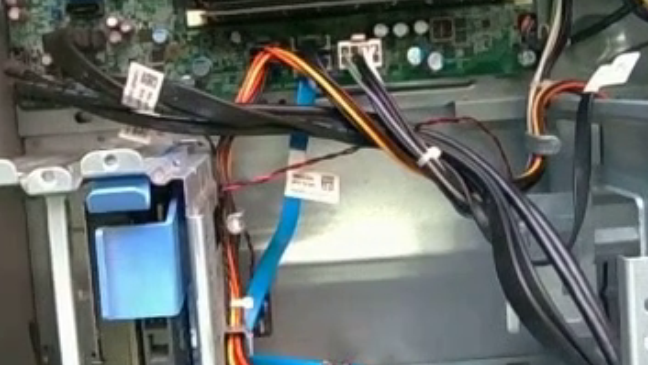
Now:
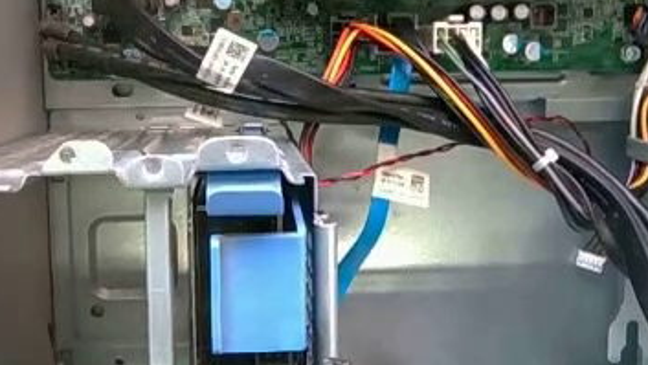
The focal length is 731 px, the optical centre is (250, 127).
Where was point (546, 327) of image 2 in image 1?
[477, 308]
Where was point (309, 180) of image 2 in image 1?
[176, 182]
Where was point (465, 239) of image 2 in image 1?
[398, 231]
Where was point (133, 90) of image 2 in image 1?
[90, 117]
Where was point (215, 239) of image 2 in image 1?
[99, 230]
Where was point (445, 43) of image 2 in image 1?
[347, 59]
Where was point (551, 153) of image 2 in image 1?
[434, 150]
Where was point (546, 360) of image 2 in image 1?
[479, 339]
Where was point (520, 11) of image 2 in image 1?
[419, 27]
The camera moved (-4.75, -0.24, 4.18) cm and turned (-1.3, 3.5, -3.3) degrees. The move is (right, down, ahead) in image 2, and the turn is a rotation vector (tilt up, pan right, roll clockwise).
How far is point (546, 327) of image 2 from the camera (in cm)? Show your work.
Match in image 1: (477, 308)
Lens distortion: small
Without the rotation = (477, 308) rotated by (1.3, -3.5, 3.3) degrees = (418, 299)
Shift in x = 418 - 546 = -128 px
Pixels from centre = 418 - 250 = 168 px
Depth = (focal length × move right - pixels from centre × move ahead) / shift = (731 × (-4.75) - 168 × 4.18) / (-128) = (-3472.25 - 702.24) / (-128) = -4174.49 / (-128) = 32.6 cm
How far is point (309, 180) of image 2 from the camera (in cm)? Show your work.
Match in image 1: (176, 182)
Lens distortion: small
Without the rotation = (176, 182) rotated by (1.3, -3.5, 3.3) degrees = (128, 160)
Shift in x = 128 - 309 = -181 px
Pixels from centre = 128 - 250 = -122 px
Depth = (focal length × move right - pixels from centre × move ahead) / shift = (731 × (-4.75) - (-122) × 4.18) / (-181) = (-3472.25 - (-509.96)) / (-181) = -2962.29 / (-181) = 16.4 cm
